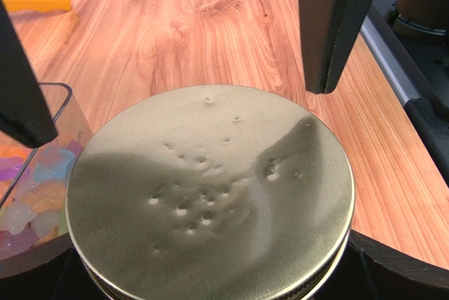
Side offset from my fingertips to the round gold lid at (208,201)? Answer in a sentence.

The lateral shift required before the jaws line up with the round gold lid at (208,201) is 1 millimetre left.

